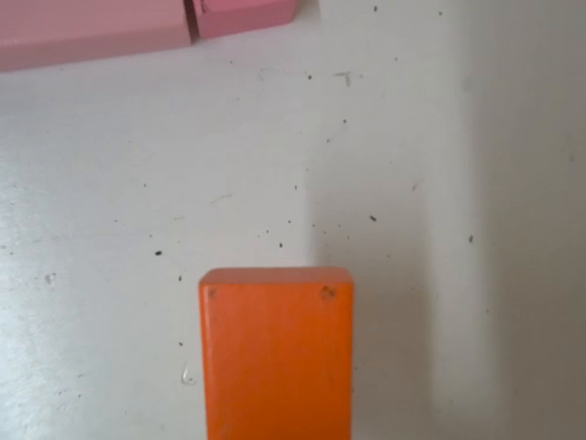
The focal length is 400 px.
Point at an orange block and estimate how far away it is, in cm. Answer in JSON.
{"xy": [273, 313], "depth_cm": 7.8}
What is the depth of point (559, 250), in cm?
15.2
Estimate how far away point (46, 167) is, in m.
0.123
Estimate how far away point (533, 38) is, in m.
0.141
